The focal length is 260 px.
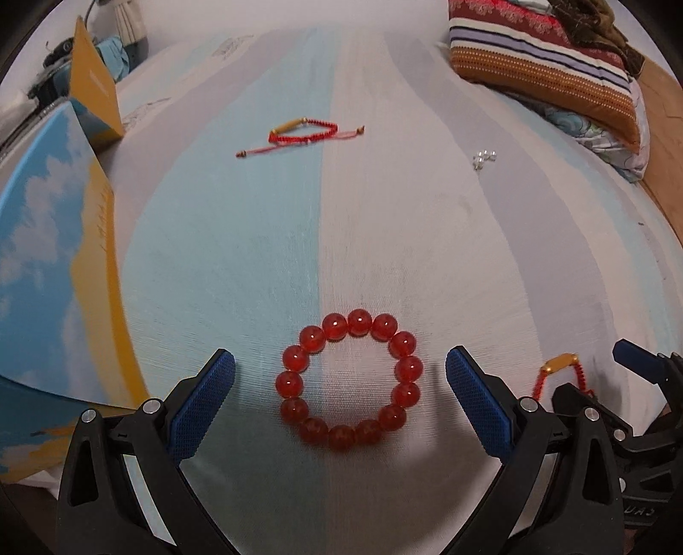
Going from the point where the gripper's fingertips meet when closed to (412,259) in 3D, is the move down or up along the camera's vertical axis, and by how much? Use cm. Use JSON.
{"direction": "up", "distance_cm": 4.8}

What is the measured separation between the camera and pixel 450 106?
0.344 metres

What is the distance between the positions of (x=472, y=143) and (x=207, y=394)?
0.352 meters

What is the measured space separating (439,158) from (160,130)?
14.07 inches

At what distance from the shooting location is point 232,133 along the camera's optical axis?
234mm

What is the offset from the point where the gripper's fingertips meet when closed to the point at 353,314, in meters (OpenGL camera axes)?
(0.007, 0.017, -0.009)

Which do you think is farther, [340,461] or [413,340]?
[413,340]

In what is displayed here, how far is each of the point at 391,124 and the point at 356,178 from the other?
0.127 meters

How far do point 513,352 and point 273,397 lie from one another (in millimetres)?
144

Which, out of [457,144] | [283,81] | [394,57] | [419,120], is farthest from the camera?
[394,57]

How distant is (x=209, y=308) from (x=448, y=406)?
0.143 meters

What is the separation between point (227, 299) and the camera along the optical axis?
141 mm

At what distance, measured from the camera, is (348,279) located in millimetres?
153

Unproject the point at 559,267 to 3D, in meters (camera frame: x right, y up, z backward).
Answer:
(0.197, 0.012, -0.173)

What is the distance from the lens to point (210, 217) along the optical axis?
0.169 m

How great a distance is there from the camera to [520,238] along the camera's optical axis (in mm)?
183

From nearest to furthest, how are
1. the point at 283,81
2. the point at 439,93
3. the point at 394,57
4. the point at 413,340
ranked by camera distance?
the point at 413,340
the point at 283,81
the point at 439,93
the point at 394,57

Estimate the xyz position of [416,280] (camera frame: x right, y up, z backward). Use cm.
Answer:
(4.7, 0.0, -15.5)

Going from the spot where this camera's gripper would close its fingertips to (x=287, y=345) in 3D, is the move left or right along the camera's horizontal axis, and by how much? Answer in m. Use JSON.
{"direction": "left", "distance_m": 0.027}

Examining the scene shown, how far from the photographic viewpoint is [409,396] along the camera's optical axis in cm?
11.8

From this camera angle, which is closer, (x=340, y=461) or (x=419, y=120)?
(x=340, y=461)

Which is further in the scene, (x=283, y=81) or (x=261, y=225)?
(x=283, y=81)

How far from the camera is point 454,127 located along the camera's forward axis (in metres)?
0.285

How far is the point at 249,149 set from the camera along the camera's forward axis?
214 millimetres

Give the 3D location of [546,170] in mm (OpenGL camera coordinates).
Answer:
(300, 161, -267)

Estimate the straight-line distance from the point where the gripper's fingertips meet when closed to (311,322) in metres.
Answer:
0.021

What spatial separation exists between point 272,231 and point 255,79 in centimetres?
41.7
